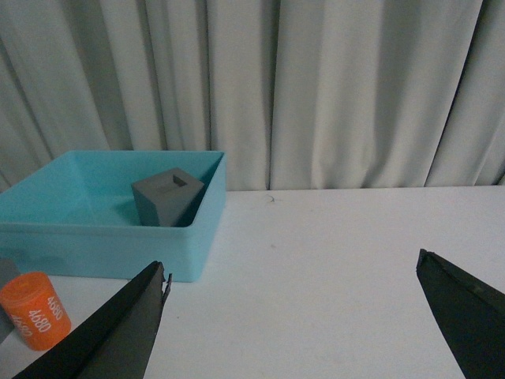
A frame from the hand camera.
[request] gripper has to go right for the cylinder at pixel (x=33, y=310)? Return a boolean.
[reply] False
[request] How far does the arm still need to advance before the fingertips are even with the cylinder at pixel (x=33, y=310)? Spell it out.
[reply] Fifteen centimetres
[request] Determine, in the wrist camera frame, whether the TCP must shift up or down to point straight at the cylinder at pixel (x=33, y=310).
[reply] Down
